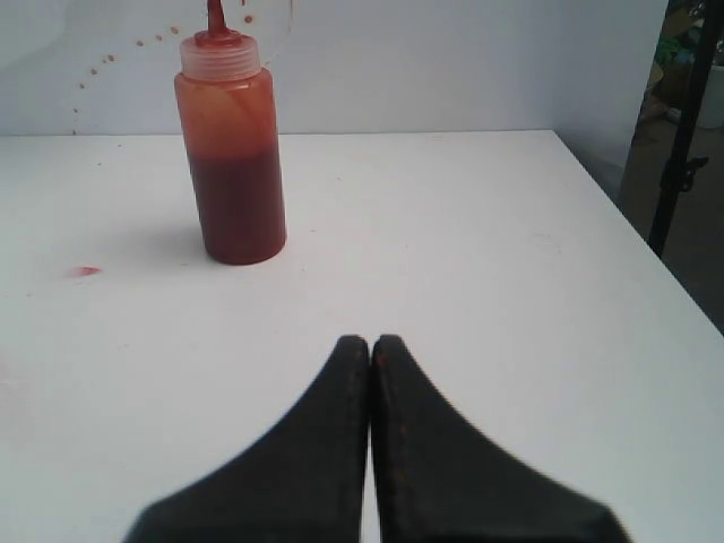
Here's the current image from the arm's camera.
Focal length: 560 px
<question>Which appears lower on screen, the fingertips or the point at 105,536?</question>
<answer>the point at 105,536</answer>
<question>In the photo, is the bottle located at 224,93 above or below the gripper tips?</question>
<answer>above</answer>
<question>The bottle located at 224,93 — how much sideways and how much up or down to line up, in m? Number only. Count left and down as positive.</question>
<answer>(0.098, -0.037)</answer>
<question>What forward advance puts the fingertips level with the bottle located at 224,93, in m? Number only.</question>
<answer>0.325</answer>
